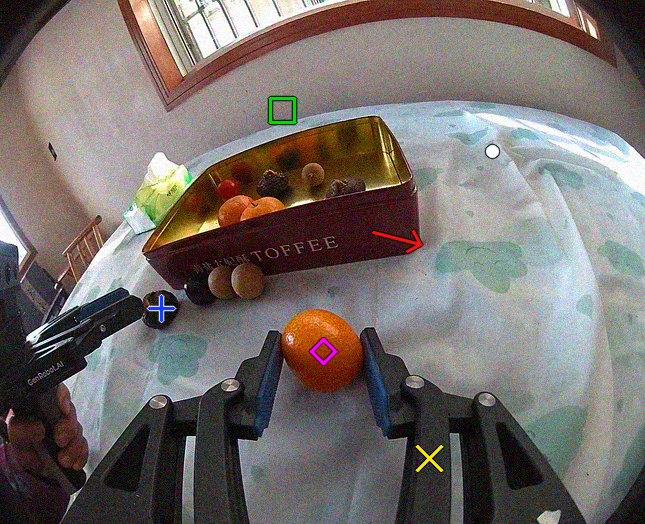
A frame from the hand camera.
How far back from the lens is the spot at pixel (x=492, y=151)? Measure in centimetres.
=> ~18.6 centimeters
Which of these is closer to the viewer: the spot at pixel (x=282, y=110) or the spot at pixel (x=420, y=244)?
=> the spot at pixel (x=420, y=244)
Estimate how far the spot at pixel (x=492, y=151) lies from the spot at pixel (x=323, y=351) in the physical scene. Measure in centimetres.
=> ~25.0 centimeters
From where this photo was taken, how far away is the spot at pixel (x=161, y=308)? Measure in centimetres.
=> ~16.9 centimeters
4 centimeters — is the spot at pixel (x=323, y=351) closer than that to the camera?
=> no
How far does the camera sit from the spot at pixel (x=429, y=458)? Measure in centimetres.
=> ~4.4 centimeters
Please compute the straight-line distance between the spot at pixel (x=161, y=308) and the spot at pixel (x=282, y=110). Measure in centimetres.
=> ~68.0 centimeters
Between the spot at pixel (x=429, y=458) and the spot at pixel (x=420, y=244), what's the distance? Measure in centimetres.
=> ~13.9 centimeters
